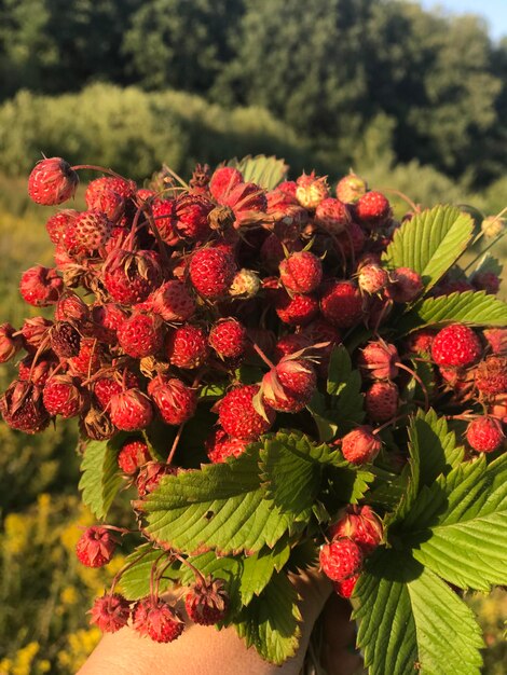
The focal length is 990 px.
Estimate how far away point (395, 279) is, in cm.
28.8
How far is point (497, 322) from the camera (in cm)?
28.9
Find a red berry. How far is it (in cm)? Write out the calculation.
Position in the image: (244, 414)
Endpoints: (228, 393), (260, 435)
Size in the image = sqrt((260 - 228)^2 + (435 - 393)^2) = 53 px
True size ≈ 1.4 cm
Depth = focal length * true size / size in the image = 990 * 1.4 / 53 = 26.2 cm
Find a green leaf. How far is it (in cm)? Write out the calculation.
Position in the image: (216, 509)
Endpoints: (142, 507), (302, 524)
Size in the image = sqrt((302 - 142)^2 + (524 - 507)^2) = 161 px
True size ≈ 4.4 cm
Depth = focal length * true size / size in the image = 990 * 4.4 / 161 = 27.1 cm
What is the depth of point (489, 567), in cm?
27.8
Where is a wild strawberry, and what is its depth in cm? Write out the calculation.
Position in the image: (131, 275)
Endpoints: (104, 276), (161, 275)
Size in the image = sqrt((161 - 104)^2 + (276 - 275)^2) = 57 px
True size ≈ 1.4 cm
Depth = focal length * true size / size in the image = 990 * 1.4 / 57 = 24.3 cm
